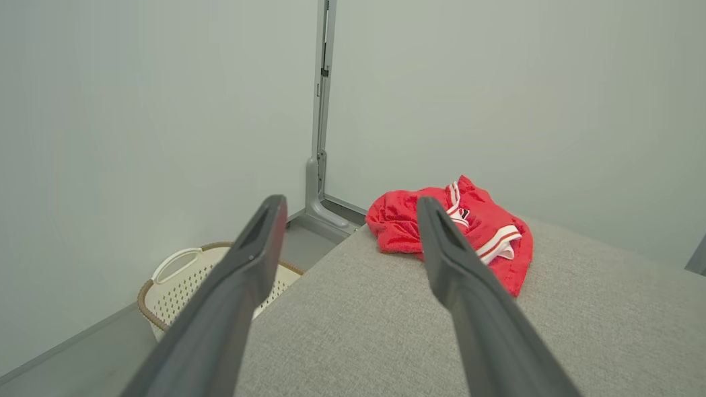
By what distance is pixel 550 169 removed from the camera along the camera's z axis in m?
0.765

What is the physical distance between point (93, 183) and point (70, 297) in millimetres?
199

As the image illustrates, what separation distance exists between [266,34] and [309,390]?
69.4 centimetres

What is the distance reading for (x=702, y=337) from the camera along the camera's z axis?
12.79 inches

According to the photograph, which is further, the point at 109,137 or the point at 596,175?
the point at 596,175

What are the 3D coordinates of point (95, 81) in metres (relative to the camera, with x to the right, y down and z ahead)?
(-0.380, -0.173, 0.458)

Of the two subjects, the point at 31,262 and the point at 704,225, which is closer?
the point at 31,262

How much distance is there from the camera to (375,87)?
0.925 metres

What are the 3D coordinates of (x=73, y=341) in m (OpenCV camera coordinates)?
(-0.492, 0.253, 0.553)

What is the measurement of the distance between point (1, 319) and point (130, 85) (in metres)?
0.398

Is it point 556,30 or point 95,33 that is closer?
point 95,33

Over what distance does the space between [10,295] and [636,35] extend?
1.139m

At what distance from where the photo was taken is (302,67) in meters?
0.836

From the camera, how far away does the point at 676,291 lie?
0.389 m

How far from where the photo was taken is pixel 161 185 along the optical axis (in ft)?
1.969

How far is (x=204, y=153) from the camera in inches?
25.97

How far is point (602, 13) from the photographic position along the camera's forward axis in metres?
0.621

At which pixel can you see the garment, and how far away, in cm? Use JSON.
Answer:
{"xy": [483, 229], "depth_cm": 37.0}
